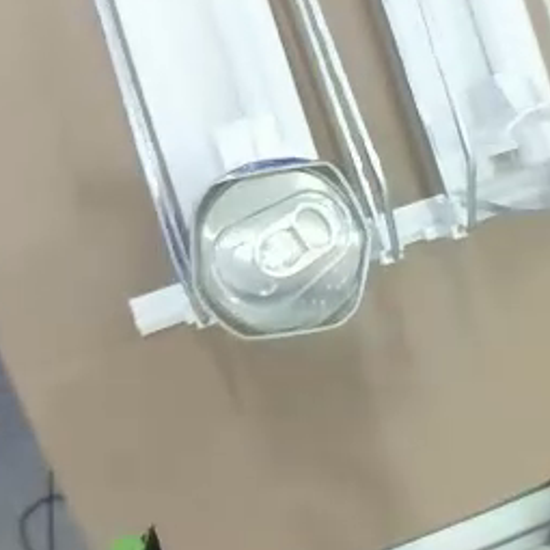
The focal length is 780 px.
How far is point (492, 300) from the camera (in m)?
0.374
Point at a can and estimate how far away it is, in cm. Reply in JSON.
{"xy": [283, 236], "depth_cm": 21.3}
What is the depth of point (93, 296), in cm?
34.4
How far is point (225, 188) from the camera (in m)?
0.209
